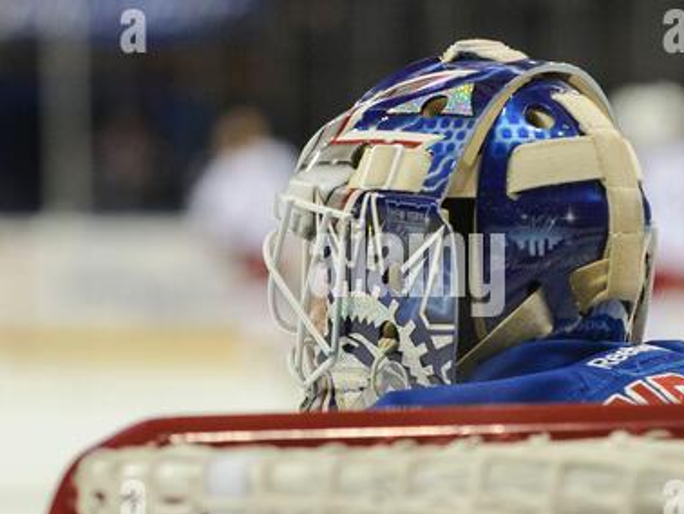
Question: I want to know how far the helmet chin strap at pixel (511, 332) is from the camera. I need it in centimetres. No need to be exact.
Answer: 245cm.

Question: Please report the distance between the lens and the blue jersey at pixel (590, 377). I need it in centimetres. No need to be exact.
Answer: 233cm.

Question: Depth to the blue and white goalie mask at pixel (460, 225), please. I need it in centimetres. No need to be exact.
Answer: 244cm.

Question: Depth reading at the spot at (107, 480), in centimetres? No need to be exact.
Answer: 199cm.

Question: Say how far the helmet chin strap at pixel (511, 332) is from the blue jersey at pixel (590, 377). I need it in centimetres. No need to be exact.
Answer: 14cm.

